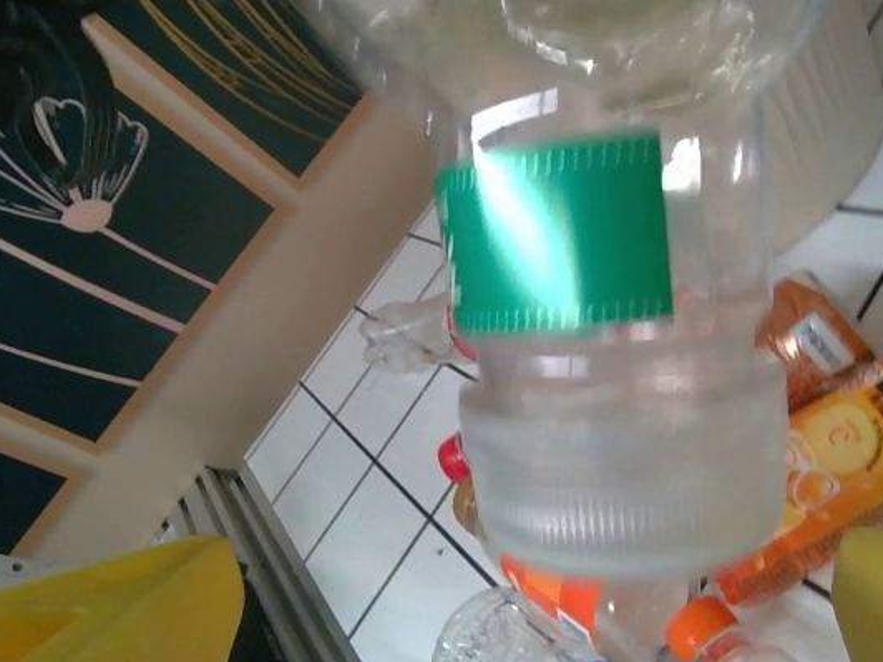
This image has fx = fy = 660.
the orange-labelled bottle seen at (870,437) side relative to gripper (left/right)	Right.
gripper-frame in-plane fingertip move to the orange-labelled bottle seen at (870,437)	0.131 metres to the right and 0.077 metres down.
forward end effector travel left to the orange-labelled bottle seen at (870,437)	0.137 metres.
